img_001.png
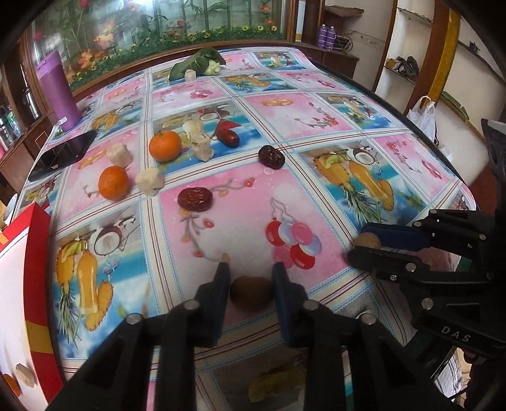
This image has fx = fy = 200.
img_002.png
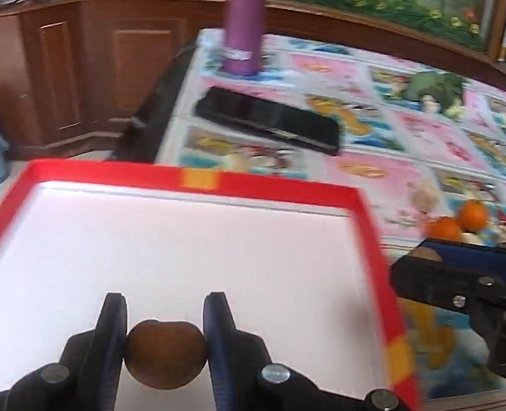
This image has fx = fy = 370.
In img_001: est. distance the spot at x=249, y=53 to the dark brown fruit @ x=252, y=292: 60cm
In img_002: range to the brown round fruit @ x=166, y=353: 10cm
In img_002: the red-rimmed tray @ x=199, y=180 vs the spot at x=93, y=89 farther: the spot at x=93, y=89
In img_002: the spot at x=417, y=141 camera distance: 47cm
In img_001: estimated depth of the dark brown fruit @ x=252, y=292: 11cm
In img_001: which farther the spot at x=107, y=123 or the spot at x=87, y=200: the spot at x=107, y=123
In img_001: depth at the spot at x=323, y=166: 19cm
